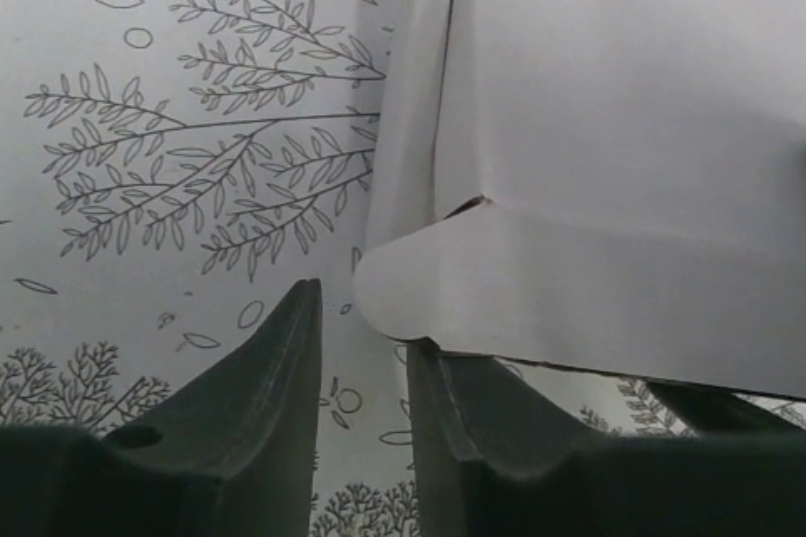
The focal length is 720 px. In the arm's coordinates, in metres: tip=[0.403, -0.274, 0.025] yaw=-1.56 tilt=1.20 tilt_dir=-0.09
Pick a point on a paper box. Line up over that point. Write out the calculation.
Paper box: pixel (684, 143)
Where the gripper would land: (366, 306)
Offset right in the image ≈ 0.051 m
Offset up in the image ≈ 0.026 m
Image right, in the arm's axes = (cos(yaw), sin(yaw)) = (cos(-1.56), sin(-1.56)) = (0.011, -1.000)
Image up, in the arm's axes = (-sin(yaw), cos(yaw)) = (1.000, 0.011)
Move = offset right × image right + offset up × image up = 0.051 × (0.011, -1.000) + 0.026 × (1.000, 0.011) = (0.027, -0.051) m
New position = tip + move = (0.403, -0.274) + (0.027, -0.051) = (0.430, -0.325) m
Distance to move = √(0.027² + (-0.051)²) = 0.058 m
Lined up already (within 0.02 m)? 0.058 ≥ 0.02, so no
